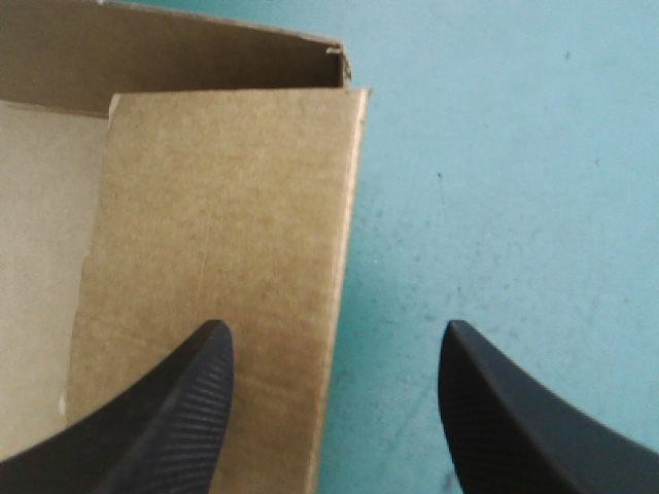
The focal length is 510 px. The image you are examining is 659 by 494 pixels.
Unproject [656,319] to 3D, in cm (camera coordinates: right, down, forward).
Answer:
(15.9, 4.7, 24.9)

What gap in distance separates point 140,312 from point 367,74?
0.529 feet

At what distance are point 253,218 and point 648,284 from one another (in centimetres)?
20.8

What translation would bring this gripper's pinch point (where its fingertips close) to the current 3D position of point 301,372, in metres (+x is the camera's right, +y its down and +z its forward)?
(-0.008, 0.007, 0.010)

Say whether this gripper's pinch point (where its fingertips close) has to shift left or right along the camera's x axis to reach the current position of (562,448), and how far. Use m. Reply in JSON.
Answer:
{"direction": "right", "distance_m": 0.031}

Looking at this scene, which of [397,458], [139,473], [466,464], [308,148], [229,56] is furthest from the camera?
[397,458]

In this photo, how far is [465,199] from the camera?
0.830 feet

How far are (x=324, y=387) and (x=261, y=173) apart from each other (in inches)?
2.43

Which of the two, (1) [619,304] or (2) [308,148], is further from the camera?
(1) [619,304]

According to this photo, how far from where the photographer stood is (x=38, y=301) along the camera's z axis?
0.245 metres

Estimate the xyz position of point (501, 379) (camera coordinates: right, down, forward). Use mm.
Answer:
(31, 28, 91)

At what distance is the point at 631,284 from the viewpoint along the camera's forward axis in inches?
9.85

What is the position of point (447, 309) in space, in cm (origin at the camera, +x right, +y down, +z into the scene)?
(5.8, 4.2, 24.8)

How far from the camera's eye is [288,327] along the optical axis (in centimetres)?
13.6

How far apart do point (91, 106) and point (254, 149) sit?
134mm

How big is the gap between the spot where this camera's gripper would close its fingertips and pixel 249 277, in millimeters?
36

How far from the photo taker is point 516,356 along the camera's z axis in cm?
24.7

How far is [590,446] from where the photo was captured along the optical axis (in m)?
0.071

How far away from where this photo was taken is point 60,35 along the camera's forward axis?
0.170 meters

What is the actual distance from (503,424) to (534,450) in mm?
13

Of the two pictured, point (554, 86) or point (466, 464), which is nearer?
point (466, 464)

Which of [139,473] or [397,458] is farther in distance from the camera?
[397,458]

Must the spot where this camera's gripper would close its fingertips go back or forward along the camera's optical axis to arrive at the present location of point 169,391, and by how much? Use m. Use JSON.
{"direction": "back", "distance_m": 0.036}

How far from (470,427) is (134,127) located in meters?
0.143

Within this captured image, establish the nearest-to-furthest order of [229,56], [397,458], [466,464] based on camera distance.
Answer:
1. [466,464]
2. [229,56]
3. [397,458]

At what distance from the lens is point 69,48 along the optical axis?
7.05 inches

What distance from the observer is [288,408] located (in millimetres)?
133
